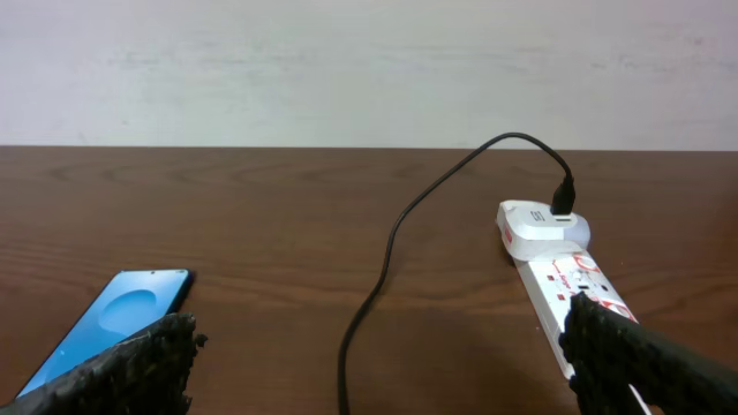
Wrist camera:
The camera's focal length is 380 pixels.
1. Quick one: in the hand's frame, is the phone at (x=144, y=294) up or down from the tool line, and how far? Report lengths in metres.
down 0.14
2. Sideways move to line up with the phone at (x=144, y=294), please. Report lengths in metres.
left 0.20
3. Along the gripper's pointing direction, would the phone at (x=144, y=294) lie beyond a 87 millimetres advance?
Yes
